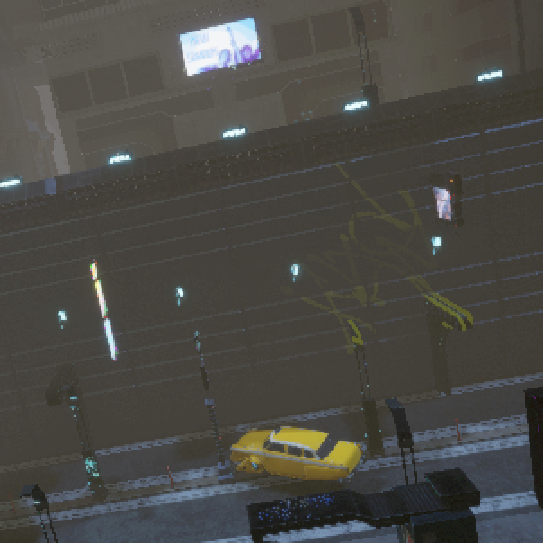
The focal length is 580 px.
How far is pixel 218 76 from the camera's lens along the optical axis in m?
40.2

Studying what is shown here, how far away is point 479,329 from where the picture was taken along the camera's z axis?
30.0 meters

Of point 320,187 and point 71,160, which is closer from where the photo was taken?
point 320,187

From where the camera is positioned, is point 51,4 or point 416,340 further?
point 51,4

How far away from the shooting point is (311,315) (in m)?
28.9

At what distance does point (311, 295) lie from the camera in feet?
94.2

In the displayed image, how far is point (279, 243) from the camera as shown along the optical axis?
91.4 ft

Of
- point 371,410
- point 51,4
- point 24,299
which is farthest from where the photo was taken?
point 51,4

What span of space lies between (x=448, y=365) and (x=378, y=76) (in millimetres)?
21465

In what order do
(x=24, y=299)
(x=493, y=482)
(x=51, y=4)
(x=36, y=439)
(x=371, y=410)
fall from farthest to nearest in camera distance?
1. (x=51, y=4)
2. (x=36, y=439)
3. (x=24, y=299)
4. (x=371, y=410)
5. (x=493, y=482)

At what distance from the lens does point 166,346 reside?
92.3ft

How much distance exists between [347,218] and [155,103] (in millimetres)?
19315

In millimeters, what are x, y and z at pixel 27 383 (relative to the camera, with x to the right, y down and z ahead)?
(-12471, 5758, 27587)

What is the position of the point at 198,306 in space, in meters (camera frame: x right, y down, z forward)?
(-3.75, 1.73, 28.18)

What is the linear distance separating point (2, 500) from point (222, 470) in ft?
34.8

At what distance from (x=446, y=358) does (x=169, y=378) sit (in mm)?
13436

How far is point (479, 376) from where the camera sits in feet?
101

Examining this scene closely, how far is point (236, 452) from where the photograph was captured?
24.2 meters

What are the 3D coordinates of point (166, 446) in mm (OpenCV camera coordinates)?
(-5385, 8752, 28266)

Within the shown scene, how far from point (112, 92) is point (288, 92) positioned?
40.9 ft

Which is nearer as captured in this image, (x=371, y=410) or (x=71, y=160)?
(x=371, y=410)

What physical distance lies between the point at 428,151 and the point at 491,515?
15.2 m

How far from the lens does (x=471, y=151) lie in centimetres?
2823
